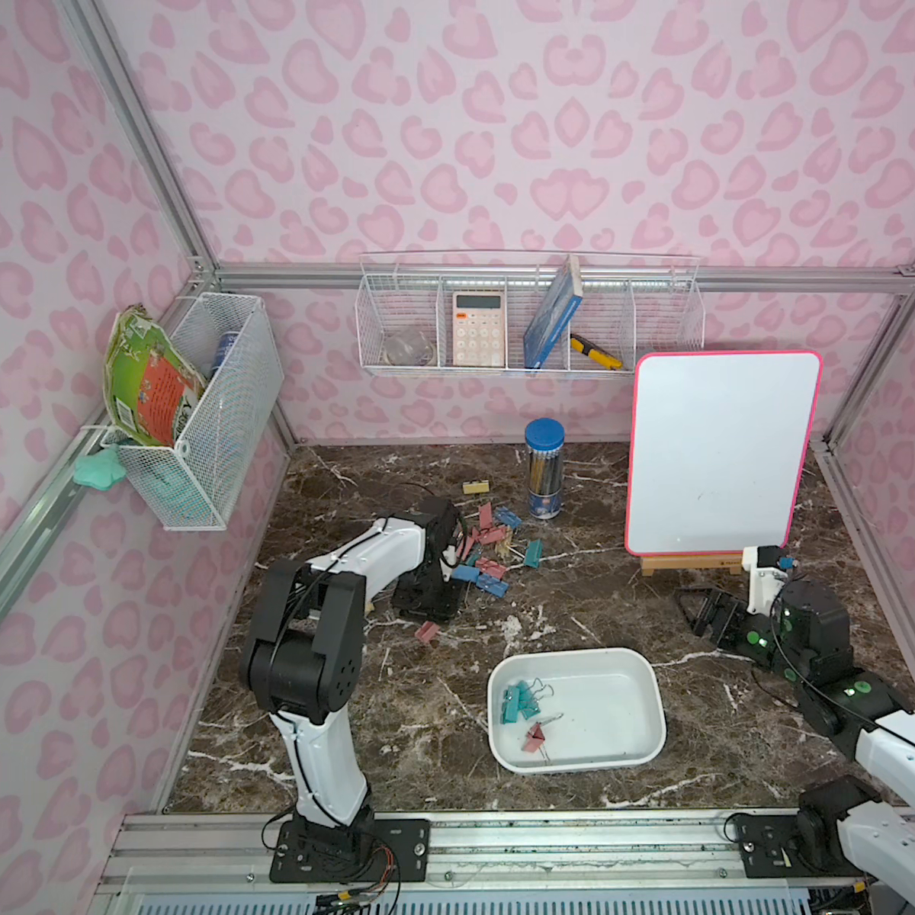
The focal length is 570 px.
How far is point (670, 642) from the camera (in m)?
0.939
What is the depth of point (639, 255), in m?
0.961
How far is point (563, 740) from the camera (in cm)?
83.4
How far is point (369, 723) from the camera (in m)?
0.857
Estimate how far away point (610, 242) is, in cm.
95.1
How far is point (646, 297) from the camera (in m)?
1.005
